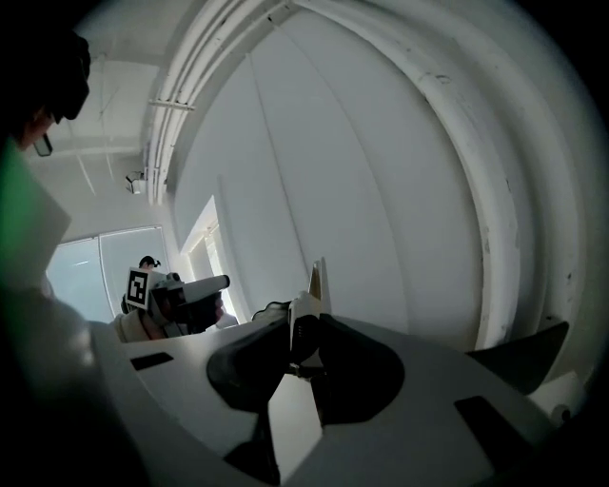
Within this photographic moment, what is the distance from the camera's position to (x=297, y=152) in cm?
44.7

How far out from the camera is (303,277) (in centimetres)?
51.6

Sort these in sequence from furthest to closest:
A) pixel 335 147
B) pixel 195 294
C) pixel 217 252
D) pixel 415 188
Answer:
pixel 217 252
pixel 335 147
pixel 415 188
pixel 195 294

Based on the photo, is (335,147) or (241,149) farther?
(241,149)

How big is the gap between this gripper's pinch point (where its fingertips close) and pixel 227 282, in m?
0.191

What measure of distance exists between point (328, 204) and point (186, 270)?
2.910 m

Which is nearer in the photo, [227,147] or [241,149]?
[241,149]

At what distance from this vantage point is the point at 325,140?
15.13 inches

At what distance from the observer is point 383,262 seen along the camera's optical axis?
354mm

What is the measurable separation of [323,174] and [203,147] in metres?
1.237

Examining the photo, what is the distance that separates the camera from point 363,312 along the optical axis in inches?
15.91

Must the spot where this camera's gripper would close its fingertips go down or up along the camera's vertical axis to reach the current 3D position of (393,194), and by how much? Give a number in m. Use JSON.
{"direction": "up", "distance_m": 0.172}

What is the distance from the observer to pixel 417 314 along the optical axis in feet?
1.019

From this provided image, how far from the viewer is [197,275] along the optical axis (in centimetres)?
204.0

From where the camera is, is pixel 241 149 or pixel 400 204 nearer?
pixel 400 204

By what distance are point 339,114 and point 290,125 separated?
192 millimetres

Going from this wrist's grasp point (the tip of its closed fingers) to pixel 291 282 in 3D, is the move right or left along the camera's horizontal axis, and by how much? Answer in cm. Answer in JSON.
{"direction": "left", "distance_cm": 5.0}

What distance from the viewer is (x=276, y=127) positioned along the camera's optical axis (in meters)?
0.480

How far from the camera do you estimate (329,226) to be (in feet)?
1.406

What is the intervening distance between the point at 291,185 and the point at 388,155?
31.7 cm

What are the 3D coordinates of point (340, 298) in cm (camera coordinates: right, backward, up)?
(11.0, -44.3, -18.0)

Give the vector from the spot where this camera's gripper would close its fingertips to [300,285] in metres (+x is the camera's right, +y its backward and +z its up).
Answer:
(-0.015, -0.422, -0.110)

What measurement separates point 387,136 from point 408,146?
59 mm

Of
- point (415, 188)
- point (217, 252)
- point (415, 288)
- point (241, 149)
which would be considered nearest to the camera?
point (415, 188)

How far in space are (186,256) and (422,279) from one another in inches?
123.81

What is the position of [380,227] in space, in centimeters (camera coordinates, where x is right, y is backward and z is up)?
(19.0, -34.6, 3.8)

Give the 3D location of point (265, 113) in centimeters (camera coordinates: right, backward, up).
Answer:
(-18.4, -50.2, 57.8)
